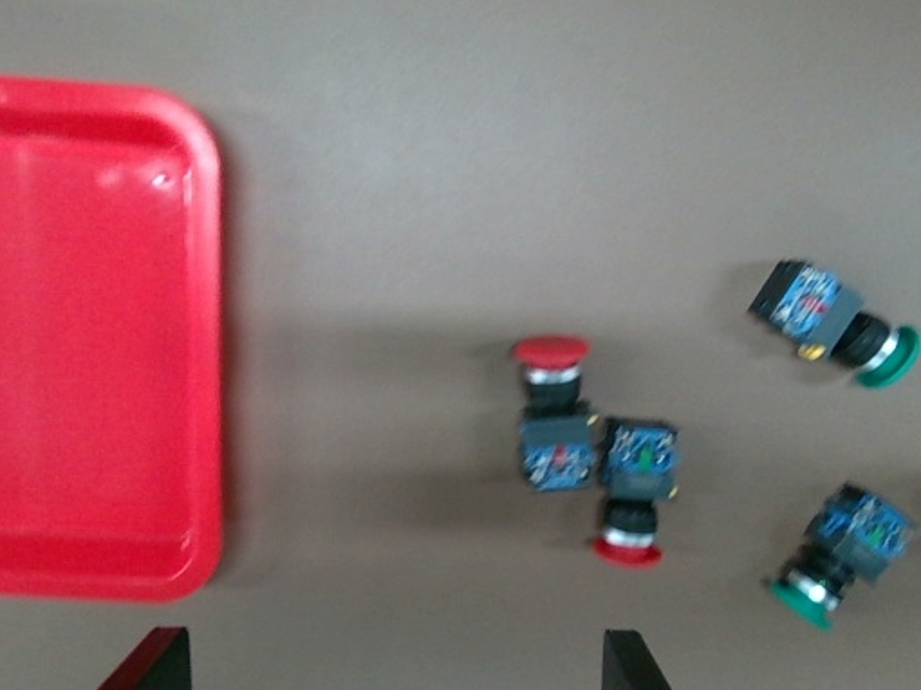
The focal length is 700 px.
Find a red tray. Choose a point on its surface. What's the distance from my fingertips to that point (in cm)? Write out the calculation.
Where the fingertips would meet: pixel (398, 644), depth ≈ 16.4 cm
Red tray: pixel (42, 214), depth ≈ 36.0 cm
Ahead = object depth - fingertip depth = 36.0 - 16.4 = 19.6 cm
Right of the fingertips ≈ -19.7 cm
Down from the fingertips ≈ -14.8 cm
Straight-line distance = √(ahead² + right² + down²) = √(19.6² + (-19.7)² + (-14.8)²) = 31.5 cm
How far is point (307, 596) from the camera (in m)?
0.41
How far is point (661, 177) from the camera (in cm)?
36.5
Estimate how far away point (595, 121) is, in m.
0.36
